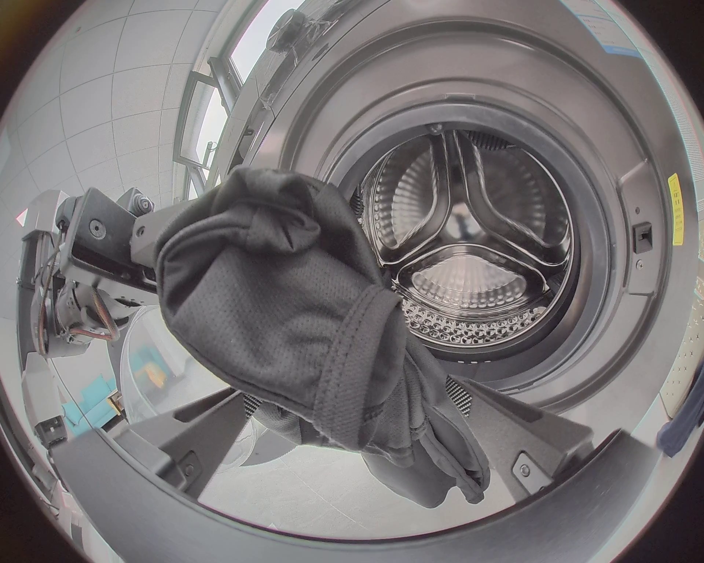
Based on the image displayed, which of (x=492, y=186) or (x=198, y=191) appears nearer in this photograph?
(x=492, y=186)

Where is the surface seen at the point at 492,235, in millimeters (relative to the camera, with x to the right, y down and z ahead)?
(295, -97, 341)

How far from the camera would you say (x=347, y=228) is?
8.0cm

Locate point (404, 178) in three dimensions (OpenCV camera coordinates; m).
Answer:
(0.127, -0.253, 0.428)

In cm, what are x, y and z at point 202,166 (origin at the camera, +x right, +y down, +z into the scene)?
(-187.5, -142.6, 174.8)

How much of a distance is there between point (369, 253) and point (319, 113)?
7.21 inches

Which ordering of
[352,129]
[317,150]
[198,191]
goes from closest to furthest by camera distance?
[352,129] < [317,150] < [198,191]

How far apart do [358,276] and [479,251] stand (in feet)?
1.38

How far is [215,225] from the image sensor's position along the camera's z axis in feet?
0.19

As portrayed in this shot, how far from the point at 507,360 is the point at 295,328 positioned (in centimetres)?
26.7

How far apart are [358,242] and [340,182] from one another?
0.13 m

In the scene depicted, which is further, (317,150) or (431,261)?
(431,261)

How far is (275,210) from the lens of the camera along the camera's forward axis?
0.225 ft

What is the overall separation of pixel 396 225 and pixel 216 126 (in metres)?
2.24

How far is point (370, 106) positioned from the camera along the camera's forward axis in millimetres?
132

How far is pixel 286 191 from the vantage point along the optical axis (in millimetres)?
64

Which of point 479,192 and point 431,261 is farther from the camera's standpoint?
point 431,261

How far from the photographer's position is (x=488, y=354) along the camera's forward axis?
225mm

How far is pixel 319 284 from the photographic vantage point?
6.7cm

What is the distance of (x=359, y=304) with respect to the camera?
63 millimetres

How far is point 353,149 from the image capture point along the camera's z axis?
0.505 feet

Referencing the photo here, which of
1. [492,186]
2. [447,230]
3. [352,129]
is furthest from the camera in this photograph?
[447,230]

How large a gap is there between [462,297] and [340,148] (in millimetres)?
437
